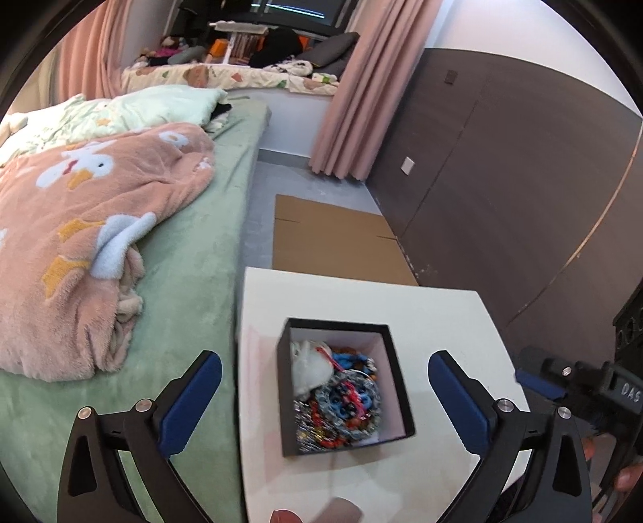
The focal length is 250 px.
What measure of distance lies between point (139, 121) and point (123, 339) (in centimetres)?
61.7

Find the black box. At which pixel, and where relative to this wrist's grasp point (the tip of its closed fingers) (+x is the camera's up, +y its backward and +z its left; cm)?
[396,374], offset (-5.2, -7.7, -6.7)

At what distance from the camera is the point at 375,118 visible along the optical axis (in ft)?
4.28

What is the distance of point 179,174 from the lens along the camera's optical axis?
0.39 metres

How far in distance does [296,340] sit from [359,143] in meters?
1.54

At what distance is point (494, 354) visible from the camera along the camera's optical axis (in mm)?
337

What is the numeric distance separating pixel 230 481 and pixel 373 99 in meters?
1.64

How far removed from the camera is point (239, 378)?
0.21 meters

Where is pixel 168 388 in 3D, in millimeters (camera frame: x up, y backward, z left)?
(-40, -72, 57)

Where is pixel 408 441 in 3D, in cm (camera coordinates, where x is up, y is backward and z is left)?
(-17.4, -21.4, -9.2)

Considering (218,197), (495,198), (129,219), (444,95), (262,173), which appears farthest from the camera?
(262,173)

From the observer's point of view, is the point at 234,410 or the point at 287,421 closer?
the point at 287,421

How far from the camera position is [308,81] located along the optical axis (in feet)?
3.82

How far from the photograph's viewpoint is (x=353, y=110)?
1214 millimetres

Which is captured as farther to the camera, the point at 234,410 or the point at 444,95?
the point at 444,95

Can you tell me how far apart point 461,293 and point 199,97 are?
87.5 centimetres

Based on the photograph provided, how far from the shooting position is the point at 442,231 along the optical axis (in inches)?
38.92

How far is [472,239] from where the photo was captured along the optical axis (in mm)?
825
